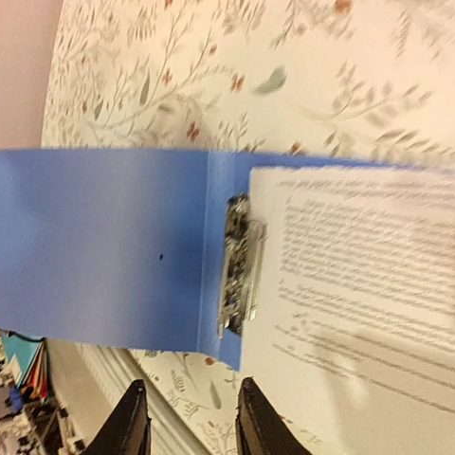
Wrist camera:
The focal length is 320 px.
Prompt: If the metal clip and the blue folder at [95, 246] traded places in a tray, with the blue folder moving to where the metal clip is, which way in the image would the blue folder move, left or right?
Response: right

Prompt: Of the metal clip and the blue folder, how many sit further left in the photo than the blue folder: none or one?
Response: none

